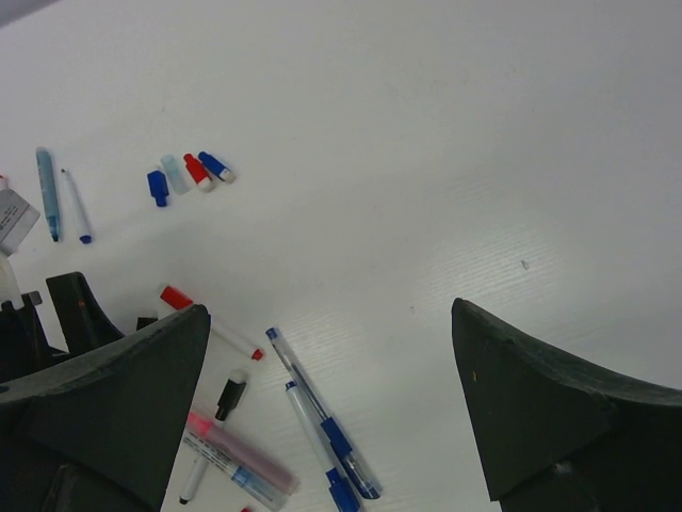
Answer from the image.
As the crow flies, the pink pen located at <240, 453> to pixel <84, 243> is 24.9 cm.
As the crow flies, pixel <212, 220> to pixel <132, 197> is 9.1 cm.
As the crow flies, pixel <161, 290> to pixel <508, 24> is 38.4 cm.
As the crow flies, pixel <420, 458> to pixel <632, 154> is 27.9 cm.
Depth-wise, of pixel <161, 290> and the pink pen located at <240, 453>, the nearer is the pink pen located at <240, 453>.
